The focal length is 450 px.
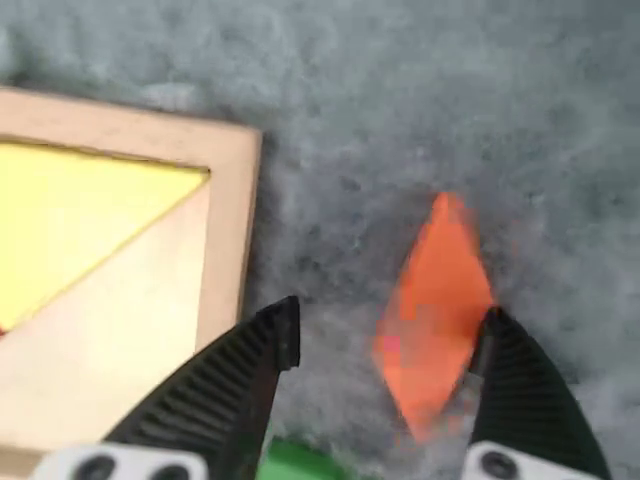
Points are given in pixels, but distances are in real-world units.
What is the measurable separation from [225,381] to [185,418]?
0.037ft

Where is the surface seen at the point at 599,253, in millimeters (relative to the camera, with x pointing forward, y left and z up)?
(119, -71, -3)

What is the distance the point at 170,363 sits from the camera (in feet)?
0.418

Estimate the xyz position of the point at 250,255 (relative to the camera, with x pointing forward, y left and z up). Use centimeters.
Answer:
(12.0, 2.1, -0.4)

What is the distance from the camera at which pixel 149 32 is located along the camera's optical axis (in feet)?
0.338

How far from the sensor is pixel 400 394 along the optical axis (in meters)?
0.128

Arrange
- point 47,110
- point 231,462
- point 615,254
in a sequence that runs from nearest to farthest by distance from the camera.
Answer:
point 231,462 < point 47,110 < point 615,254

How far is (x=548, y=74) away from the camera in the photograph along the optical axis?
0.347 ft

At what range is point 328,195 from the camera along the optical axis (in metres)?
0.115

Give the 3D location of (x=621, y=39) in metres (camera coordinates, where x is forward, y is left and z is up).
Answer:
(0.103, -0.067, 0.046)

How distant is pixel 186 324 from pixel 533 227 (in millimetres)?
96

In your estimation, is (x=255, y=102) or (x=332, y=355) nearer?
(x=255, y=102)

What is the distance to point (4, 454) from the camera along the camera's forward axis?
136 mm

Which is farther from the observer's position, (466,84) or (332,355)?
(332,355)

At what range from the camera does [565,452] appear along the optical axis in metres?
0.076

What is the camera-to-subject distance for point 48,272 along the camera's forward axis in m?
0.110

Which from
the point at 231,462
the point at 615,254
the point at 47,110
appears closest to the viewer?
the point at 231,462

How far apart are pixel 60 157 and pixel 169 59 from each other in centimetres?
3.3

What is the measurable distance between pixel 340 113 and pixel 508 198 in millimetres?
47

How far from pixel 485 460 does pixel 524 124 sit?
0.076 meters

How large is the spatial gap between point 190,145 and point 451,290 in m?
0.074

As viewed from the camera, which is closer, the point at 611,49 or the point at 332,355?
the point at 611,49

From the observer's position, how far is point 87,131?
0.328ft
